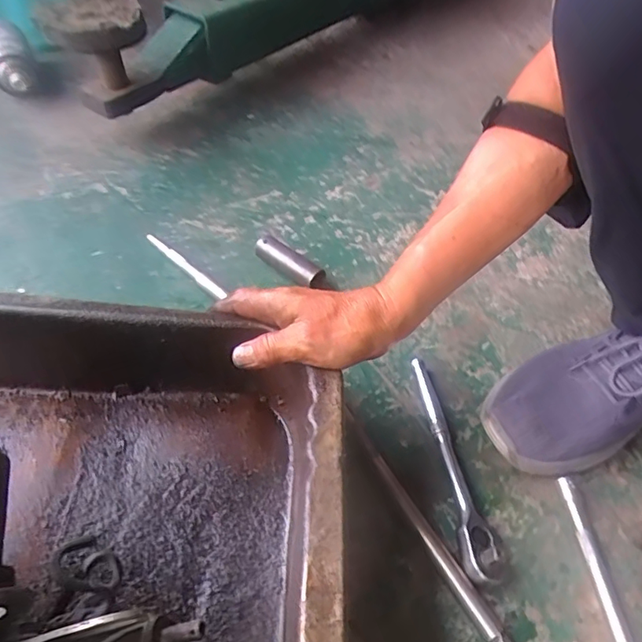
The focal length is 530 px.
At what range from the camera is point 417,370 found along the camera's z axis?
491 millimetres

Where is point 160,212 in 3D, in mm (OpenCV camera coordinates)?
(-190, -129, 627)

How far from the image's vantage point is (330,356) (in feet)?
1.168

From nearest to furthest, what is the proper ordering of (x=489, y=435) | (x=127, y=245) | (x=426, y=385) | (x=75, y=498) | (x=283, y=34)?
1. (x=75, y=498)
2. (x=489, y=435)
3. (x=426, y=385)
4. (x=127, y=245)
5. (x=283, y=34)

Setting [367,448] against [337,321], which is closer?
[337,321]

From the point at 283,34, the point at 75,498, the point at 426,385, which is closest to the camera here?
the point at 75,498

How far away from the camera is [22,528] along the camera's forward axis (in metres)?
0.377

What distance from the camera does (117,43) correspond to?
1.986 ft

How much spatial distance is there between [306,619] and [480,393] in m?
0.285

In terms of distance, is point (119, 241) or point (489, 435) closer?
point (489, 435)

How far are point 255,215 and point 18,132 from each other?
13.87 inches

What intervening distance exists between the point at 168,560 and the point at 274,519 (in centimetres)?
7.7

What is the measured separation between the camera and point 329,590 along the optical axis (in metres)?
0.273

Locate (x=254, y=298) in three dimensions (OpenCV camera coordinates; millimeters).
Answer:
(-48, -16, 386)

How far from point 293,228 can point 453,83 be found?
1.580ft

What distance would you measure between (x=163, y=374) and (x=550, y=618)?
33.5 cm

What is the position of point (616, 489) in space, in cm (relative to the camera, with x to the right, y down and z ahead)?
(24.3, 13.9, 43.6)

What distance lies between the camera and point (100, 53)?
24.53 inches

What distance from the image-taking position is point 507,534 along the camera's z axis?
0.406 metres

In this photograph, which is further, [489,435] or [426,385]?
[426,385]

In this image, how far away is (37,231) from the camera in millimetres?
579

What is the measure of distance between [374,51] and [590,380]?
81.0cm

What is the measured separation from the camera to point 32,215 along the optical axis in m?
0.594
